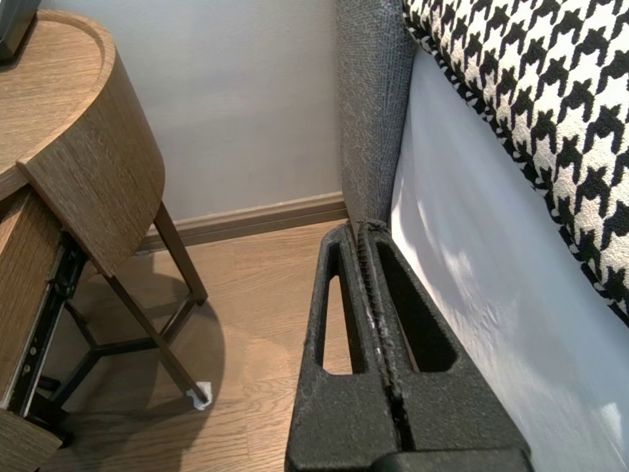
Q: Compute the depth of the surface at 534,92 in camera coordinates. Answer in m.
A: 0.174 m
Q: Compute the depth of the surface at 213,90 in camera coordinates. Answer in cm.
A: 72.5 cm
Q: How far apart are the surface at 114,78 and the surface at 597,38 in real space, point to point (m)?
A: 0.359 m
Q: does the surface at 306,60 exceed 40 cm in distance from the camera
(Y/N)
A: Y
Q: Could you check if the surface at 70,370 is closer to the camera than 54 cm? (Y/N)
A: N
